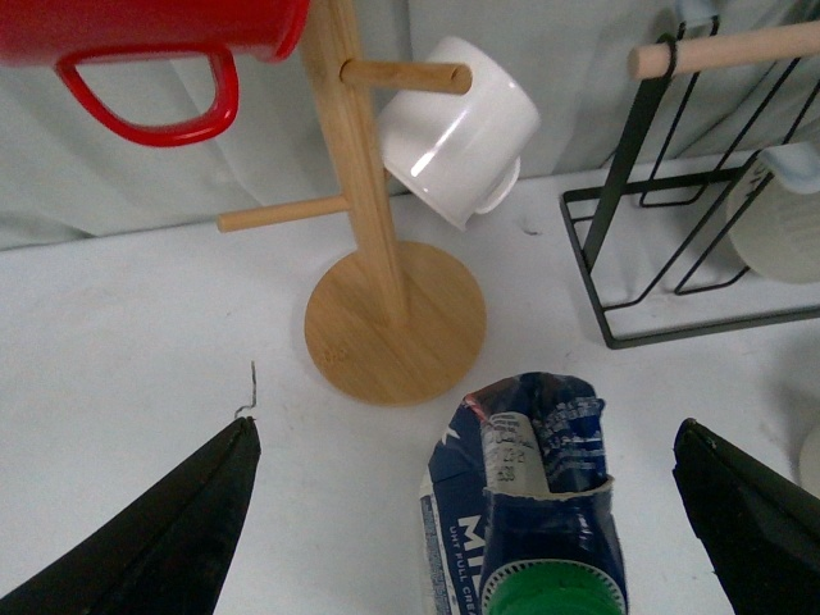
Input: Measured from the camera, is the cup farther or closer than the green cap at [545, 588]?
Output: farther
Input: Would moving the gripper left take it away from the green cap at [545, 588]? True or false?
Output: true
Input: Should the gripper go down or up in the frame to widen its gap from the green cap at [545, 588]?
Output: up
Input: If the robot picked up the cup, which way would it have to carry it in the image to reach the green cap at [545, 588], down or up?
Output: down
